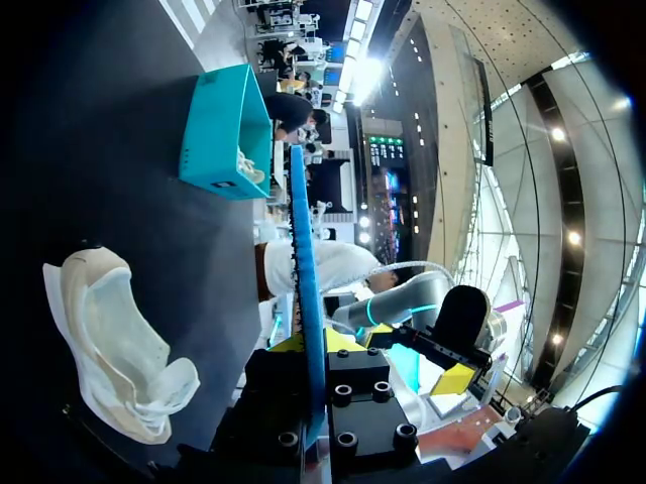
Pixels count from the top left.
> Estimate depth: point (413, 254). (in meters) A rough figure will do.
6.7 m
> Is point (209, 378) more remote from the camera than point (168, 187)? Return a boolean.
true
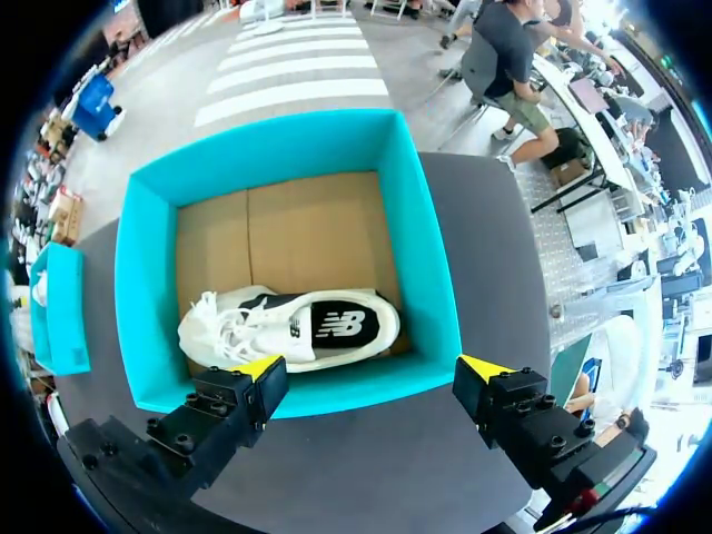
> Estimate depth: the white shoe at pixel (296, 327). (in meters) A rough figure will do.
0.2 m
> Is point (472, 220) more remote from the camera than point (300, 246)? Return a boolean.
true
